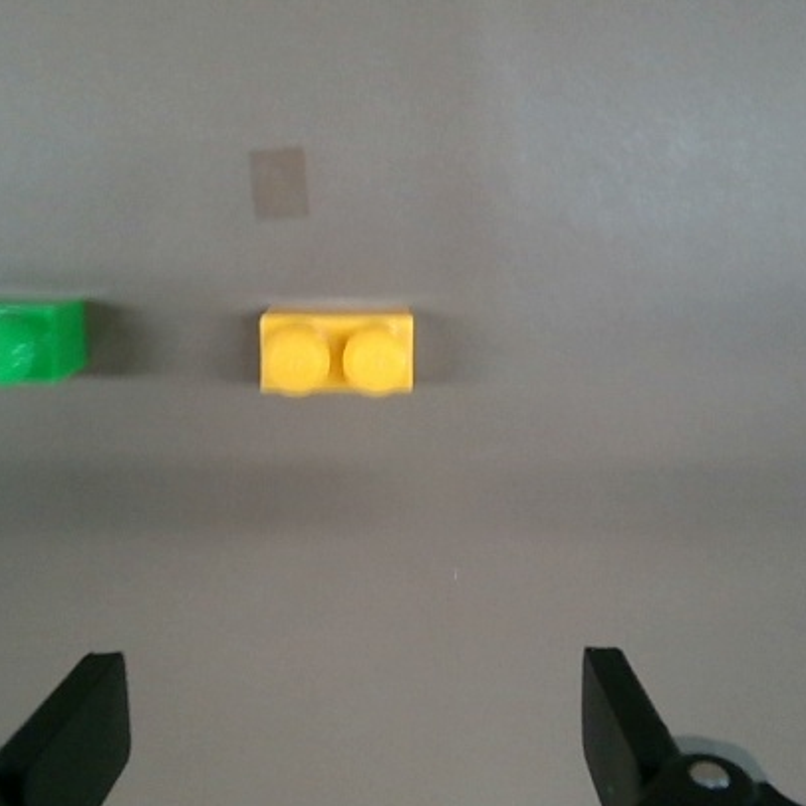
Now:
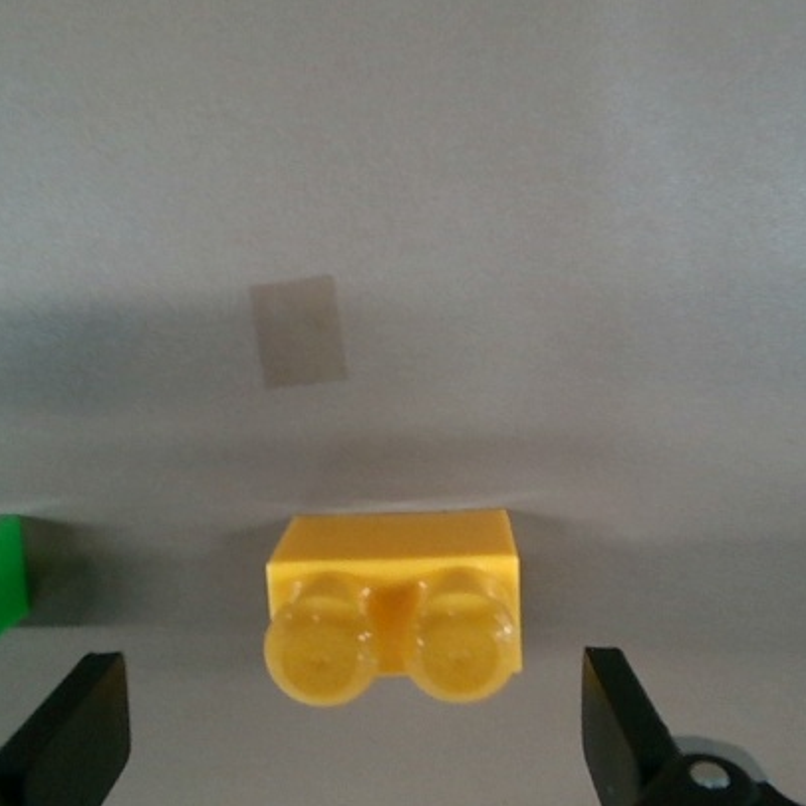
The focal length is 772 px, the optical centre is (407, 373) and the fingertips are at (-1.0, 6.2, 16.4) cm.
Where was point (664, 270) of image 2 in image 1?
[512, 158]
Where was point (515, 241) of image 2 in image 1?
[420, 132]
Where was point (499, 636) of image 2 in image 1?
[399, 355]
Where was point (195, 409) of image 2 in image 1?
[208, 231]
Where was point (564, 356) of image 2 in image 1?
[449, 211]
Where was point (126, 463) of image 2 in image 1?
[159, 265]
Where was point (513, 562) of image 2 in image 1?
[409, 323]
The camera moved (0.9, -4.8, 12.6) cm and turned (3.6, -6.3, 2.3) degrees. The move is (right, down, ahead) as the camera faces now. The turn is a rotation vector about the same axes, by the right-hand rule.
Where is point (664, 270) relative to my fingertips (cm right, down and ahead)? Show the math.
Same point in image 1: (512, 158)
Lens distortion: small
Without the rotation = (512, 158) rotated by (-3.6, 6.3, -2.3) degrees = (590, 200)
Parallax in x = 590 - 664 = -74 px
Pixels from centre = 590 - 407 = 183 px
Depth = (focal length * move right - pixels from centre * move ahead) / parallax = (772 * 0.9 - 183 * 12.6) / (-74) = (694.8 - 2305.8) / (-74) = -1611 / (-74) = 21.8 cm
Right of the camera = (x - centre x) * depth / focal length = (664 - 407) * 21.8 / 772 = 7.3 cm
Down from the camera = (y - centre y) * depth / focal length = (270 - 373) * 21.8 / 772 = -2.9 cm
Offset = (right, down, depth) - fingertips = (7.3, -2.9, 21.8) - (-1.0, 6.2, 16.4) = (8.3, -9.1, 5.4) cm
Between the fingers? no
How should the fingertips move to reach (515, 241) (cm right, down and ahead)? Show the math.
Same point in image 1: (420, 132)
Lens distortion: small
Without the rotation = (420, 132) rotated by (-3.6, 6.3, -2.3) degrees = (496, 181)
Parallax in y = 181 - 241 = -60 px
Pixels from centre = 181 - 373 = -192 px
Depth = (focal length * move down - pixels from centre * move ahead) / parallax = (772 * (-4.8) - (-192) * 12.6) / (-60) = (-3705.6 - (-2419.2)) / (-60) = -1286.4 / (-60) = 21.4 cm
Right of the camera = (x - centre x) * depth / focal length = (515 - 407) * 21.4 / 772 = 3.0 cm
Down from the camera = (y - centre y) * depth / focal length = (241 - 373) * 21.4 / 772 = -3.7 cm
Offset = (right, down, depth) - fingertips = (3.0, -3.7, 21.4) - (-1.0, 6.2, 16.4) = (4.0, -9.9, 5.0) cm
Between the fingers? no
